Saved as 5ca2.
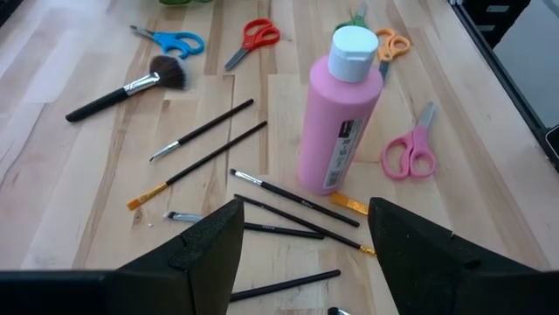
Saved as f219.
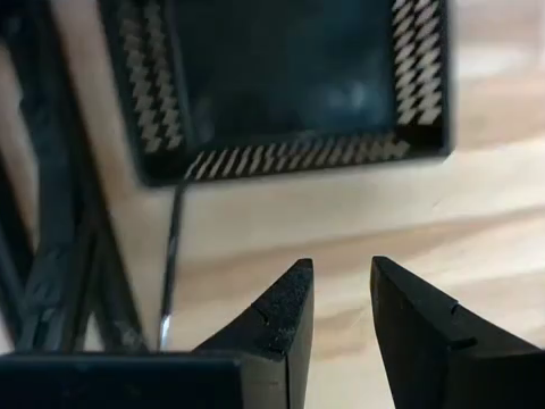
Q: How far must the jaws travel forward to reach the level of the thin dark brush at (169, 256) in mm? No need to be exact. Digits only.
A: 120
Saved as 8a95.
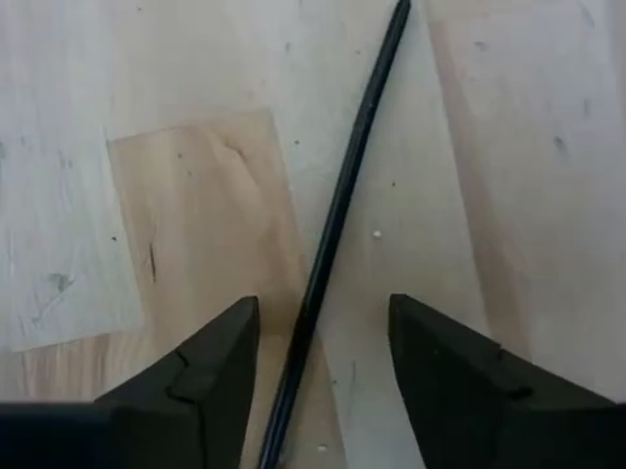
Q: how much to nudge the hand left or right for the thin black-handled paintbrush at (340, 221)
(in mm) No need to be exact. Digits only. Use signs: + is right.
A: 3
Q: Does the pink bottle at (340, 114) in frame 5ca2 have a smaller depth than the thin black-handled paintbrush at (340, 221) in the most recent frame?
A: no
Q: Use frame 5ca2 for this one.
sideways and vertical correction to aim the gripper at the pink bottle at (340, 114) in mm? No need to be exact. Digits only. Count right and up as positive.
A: 28, 20
